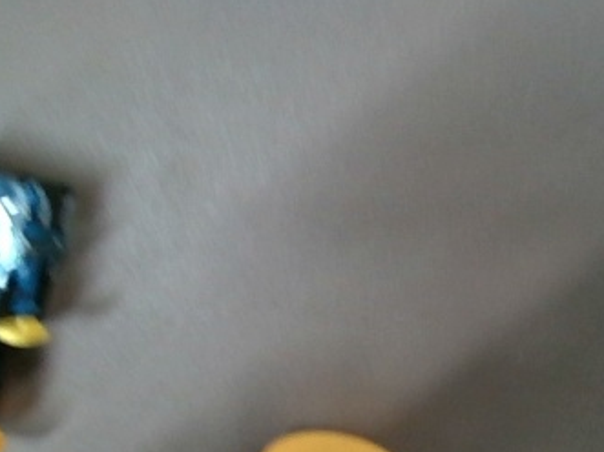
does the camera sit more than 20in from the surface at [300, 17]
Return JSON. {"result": false}
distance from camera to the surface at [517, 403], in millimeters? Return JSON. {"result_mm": 182}
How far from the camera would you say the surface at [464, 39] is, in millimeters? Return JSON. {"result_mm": 177}
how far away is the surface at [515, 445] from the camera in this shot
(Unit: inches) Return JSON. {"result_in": 7.2}
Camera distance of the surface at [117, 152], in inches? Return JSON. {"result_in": 7.4}
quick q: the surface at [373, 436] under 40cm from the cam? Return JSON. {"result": true}
